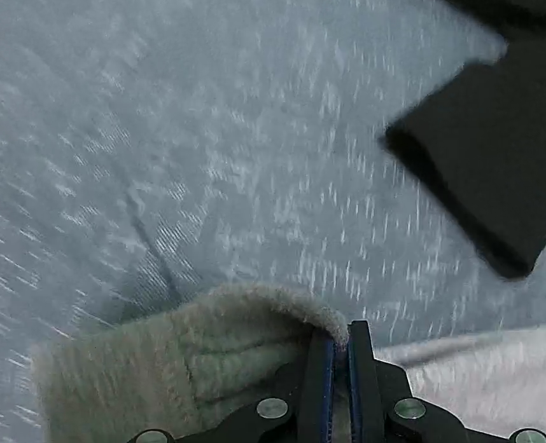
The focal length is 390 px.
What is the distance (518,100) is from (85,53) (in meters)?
0.269

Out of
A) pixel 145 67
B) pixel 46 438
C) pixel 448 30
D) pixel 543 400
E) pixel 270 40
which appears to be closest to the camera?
pixel 46 438

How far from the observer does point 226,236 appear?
0.537 ft

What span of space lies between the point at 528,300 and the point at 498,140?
0.318ft

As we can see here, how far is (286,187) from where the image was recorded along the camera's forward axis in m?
0.181

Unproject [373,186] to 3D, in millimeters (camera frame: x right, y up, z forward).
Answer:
(51, 18, 193)

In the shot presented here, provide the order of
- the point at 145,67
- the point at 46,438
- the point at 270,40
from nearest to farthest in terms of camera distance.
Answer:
1. the point at 46,438
2. the point at 145,67
3. the point at 270,40

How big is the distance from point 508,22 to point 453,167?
0.237 meters

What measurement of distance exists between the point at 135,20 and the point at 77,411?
0.209 meters

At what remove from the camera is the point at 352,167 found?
194 mm

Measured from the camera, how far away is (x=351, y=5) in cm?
26.2

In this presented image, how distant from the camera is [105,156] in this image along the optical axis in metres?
0.166

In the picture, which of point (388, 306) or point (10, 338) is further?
point (388, 306)

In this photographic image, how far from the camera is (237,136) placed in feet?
0.611

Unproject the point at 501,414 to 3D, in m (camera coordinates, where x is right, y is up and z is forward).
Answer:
(0.101, -0.090, 0.141)

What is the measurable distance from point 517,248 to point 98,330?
0.204 metres

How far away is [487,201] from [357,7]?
0.179 metres

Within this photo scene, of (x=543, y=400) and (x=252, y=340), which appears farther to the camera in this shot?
(x=543, y=400)

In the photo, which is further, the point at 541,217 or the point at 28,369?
the point at 541,217

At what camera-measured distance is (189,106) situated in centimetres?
18.8

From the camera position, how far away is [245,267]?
6.29 inches

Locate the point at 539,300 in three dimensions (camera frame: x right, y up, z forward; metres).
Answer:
(0.156, -0.048, 0.189)

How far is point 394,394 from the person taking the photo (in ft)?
0.263
